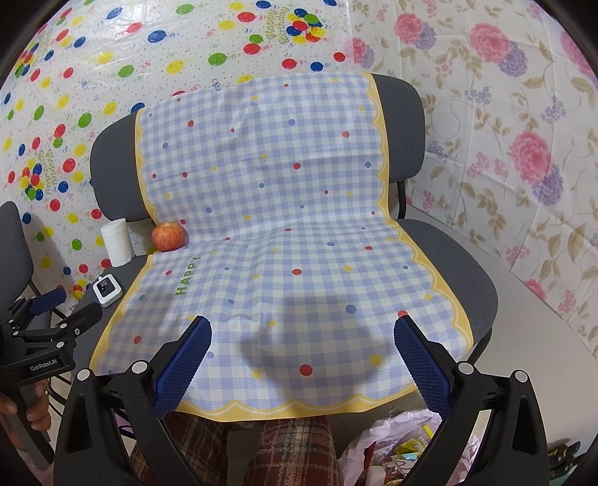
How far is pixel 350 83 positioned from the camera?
0.409 meters

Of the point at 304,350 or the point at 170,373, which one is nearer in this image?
the point at 170,373

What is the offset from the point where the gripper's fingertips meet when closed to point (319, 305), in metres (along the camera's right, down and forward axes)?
(0.024, 0.034, 0.185)

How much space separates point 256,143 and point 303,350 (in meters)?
0.406

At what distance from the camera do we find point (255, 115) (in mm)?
418

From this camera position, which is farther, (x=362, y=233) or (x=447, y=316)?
(x=362, y=233)

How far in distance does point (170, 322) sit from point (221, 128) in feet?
1.265

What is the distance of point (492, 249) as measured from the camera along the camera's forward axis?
0.434m

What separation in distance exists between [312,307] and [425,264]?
0.709 ft

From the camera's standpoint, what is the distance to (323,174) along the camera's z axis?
488mm

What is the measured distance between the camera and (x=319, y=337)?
271 millimetres

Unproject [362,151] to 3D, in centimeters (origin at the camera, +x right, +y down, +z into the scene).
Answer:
(13.4, -22.7, 46.2)

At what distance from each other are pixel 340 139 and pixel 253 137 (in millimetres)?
187

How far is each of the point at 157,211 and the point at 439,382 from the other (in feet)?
1.955

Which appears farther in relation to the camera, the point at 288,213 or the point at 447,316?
the point at 288,213

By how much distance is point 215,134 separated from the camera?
413 mm

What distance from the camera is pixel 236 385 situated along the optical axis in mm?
252

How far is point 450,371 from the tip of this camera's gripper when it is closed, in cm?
8.6

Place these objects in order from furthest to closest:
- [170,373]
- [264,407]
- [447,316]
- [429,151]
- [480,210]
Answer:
[429,151], [480,210], [447,316], [264,407], [170,373]

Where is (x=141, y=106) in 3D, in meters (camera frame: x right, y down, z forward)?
(-0.448, -0.413, 0.424)

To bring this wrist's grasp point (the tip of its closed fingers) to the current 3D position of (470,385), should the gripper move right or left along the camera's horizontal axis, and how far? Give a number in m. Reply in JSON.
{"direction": "right", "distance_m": 0.054}

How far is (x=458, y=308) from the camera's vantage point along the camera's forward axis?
0.905 feet

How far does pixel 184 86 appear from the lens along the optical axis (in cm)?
45.5

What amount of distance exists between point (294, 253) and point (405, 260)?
202 millimetres

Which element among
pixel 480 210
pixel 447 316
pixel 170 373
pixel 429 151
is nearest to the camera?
pixel 170 373

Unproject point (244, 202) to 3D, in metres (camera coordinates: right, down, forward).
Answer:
(-0.127, -0.118, 0.500)

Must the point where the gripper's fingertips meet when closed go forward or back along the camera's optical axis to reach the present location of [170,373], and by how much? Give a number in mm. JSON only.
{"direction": "back", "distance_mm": 64}
